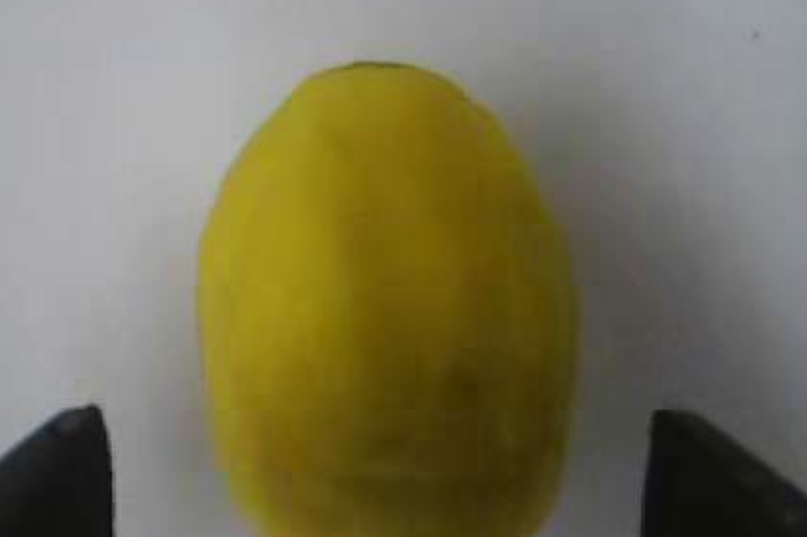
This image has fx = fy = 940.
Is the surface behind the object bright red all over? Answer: No, it's pale grey or white.
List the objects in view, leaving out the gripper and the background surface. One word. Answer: Fruit
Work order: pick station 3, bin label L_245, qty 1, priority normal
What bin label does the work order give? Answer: L_245
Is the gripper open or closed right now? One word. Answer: Open
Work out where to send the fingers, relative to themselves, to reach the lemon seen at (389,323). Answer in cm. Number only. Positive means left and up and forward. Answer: (-0.1, 2.7, -0.9)
